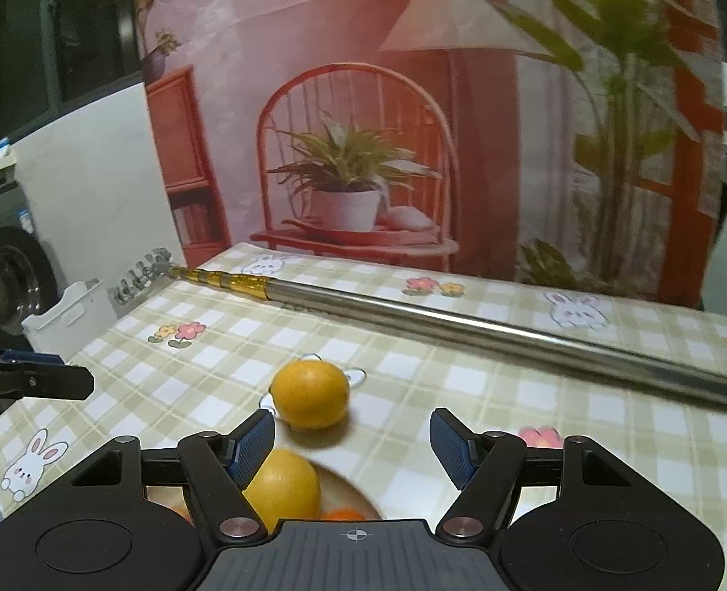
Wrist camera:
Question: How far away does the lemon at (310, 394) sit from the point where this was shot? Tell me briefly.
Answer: Roughly 0.276m.

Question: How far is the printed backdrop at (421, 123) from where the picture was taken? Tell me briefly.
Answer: 0.618m, roughly.

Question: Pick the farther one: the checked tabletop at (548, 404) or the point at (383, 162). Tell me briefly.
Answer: The point at (383, 162).

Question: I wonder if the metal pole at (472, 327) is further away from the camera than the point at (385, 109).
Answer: no

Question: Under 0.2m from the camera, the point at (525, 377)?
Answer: no

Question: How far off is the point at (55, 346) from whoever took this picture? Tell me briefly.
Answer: Maybe 0.916m.

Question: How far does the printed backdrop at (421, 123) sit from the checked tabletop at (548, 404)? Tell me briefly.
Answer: I get 0.514m.

